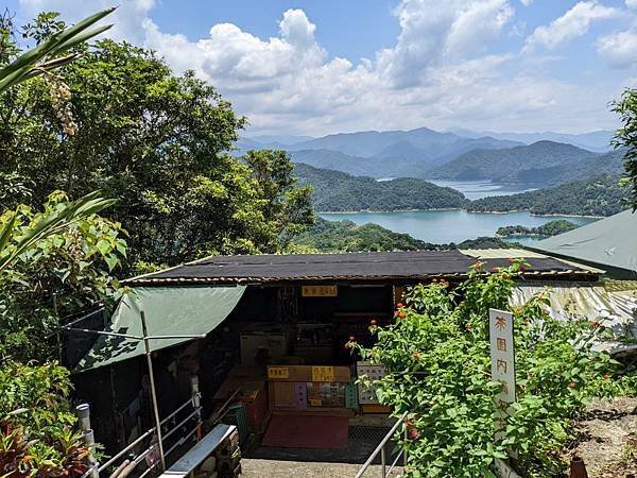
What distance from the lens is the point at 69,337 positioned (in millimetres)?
5441

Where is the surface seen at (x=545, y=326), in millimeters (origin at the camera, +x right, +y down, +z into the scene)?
(1596, 617, 3365)

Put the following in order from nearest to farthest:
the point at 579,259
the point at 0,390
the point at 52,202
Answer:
the point at 0,390, the point at 52,202, the point at 579,259

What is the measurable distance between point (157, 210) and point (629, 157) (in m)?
10.5

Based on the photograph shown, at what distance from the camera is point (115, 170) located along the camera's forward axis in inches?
474

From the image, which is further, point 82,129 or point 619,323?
point 82,129

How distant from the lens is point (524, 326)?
10.8ft

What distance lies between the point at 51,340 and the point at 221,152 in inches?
387

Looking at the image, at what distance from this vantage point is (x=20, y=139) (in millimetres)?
8469

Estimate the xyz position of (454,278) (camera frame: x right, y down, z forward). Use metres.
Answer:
(1.68, 0.49, 5.90)

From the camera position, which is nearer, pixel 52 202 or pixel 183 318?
pixel 52 202

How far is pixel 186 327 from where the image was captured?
5.48m

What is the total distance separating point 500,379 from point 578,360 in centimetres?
51

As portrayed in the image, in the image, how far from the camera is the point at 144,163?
12.3 m

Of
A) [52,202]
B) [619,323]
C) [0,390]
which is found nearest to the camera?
[0,390]

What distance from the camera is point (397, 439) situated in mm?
3033

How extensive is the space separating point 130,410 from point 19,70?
547cm

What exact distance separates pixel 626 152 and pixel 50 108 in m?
9.78

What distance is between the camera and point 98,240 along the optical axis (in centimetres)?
392

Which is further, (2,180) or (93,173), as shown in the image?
(93,173)

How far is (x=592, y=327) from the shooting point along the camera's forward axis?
3.11m

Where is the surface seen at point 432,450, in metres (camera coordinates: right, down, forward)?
(0.59, 1.09, 2.46)

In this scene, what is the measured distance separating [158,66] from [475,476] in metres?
13.3
